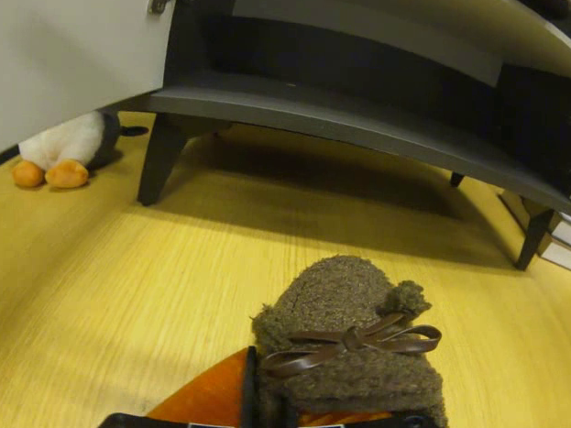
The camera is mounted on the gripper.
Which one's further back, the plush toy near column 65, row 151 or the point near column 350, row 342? The plush toy.
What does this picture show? A fuzzy brown plush item with a brown bow is at the gripper on a yellowish wooden floor, in front of a low dark cabinet with an open white door.
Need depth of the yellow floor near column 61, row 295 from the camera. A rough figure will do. The camera is 15 centimetres from the yellow floor near column 61, row 295.
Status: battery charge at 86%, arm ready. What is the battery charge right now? The battery charge is 86%.
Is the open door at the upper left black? No, it's white.
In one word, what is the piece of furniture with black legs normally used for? Storage
